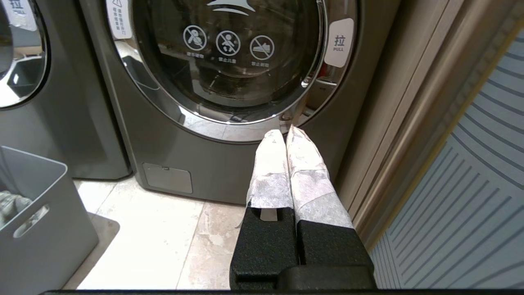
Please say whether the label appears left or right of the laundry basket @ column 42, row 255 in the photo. Right
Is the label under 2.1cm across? No
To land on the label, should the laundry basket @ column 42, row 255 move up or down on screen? Up
